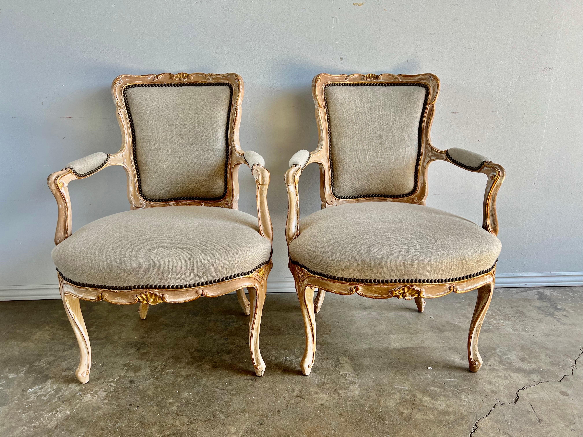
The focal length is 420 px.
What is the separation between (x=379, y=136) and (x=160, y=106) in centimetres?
91

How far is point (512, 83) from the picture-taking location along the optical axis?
1.91 meters

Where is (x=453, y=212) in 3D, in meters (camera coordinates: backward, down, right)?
(-2.10, -0.03, 0.82)

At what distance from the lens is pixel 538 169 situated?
2029 mm

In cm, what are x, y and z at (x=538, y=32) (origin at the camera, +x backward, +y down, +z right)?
(-185, -82, 110)

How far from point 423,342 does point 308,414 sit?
0.62m

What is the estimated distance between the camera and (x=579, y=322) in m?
1.82

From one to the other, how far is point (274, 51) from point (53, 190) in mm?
1071

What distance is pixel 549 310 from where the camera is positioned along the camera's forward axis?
1.93 metres

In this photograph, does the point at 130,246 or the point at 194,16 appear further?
the point at 194,16

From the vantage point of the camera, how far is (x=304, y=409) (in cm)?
133

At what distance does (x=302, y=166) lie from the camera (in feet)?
4.88

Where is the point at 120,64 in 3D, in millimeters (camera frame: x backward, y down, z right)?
(-1833, -679, -754)

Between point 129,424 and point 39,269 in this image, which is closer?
point 129,424

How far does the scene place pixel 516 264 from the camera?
7.11 ft

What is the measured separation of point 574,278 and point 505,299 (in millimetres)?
450

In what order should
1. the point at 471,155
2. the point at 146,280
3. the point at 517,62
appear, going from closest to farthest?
the point at 146,280 → the point at 471,155 → the point at 517,62

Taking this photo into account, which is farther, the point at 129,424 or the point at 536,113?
the point at 536,113

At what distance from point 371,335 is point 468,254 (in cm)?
65

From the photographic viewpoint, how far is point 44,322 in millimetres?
1870

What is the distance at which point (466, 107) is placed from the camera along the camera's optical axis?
6.35 feet

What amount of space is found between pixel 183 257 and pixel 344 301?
40.8 inches

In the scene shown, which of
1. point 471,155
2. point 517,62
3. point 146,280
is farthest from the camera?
point 517,62
